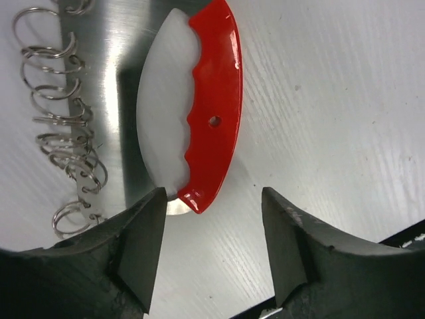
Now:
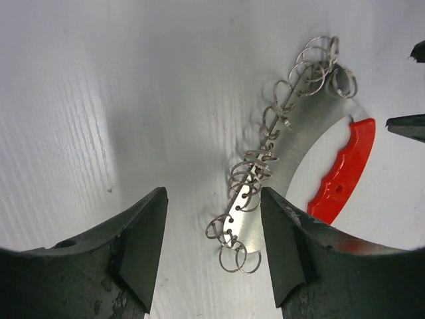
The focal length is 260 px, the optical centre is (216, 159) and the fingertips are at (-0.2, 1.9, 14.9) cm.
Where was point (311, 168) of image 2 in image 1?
[162, 113]
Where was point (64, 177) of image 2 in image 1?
out of view
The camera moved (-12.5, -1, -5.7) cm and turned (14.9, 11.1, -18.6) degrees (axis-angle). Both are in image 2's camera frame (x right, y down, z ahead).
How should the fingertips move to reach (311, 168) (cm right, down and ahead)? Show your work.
Same point in image 1: (162, 113)
Lens distortion: small
Corrected for the turn = (162, 113) rotated by (-14.9, -11.1, 18.6) degrees = (116, 156)
Disparity in x = 116 - 311 = -195 px
Pixels from centre = 116 - 216 = -100 px
Depth = (focal length × move right - pixels from centre × move ahead) / disparity = (260 × (-12.5) - (-100) × (-5.7)) / (-195) = (-3250 - 570) / (-195) = -3820 / (-195) = 19.6 cm
Right of the camera = (x - centre x) × depth / focal length = (311 - 216) × 19.6 / 260 = 7.2 cm
Down from the camera = (y - centre y) × depth / focal length = (168 - 159) × 19.6 / 260 = 0.7 cm
From the fingertips = (right, down, depth) - fingertips = (7.2, 0.7, 19.6) - (-0.2, 1.9, 14.9) = (7.4, -1.2, 4.7) cm
Between the fingers? no
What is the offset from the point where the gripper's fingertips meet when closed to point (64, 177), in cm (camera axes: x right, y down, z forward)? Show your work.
Same point in image 1: out of view, so can't triangulate
Estimated depth ≈ 15.4 cm
Right of the camera = (x - centre x) × depth / focal length = (64 - 216) × 15.4 / 260 = -9.0 cm
Down from the camera = (y - centre y) × depth / focal length = (177 - 159) × 15.4 / 260 = 1.1 cm
From the fingertips = (right, down, depth) - fingertips = (-9.0, 1.1, 15.4) - (-0.2, 1.9, 14.9) = (-8.8, -0.8, 0.5) cm
Between the fingers? no
